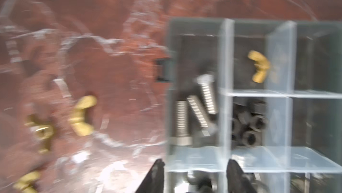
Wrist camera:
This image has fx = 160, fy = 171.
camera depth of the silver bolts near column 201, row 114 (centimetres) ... 20.5
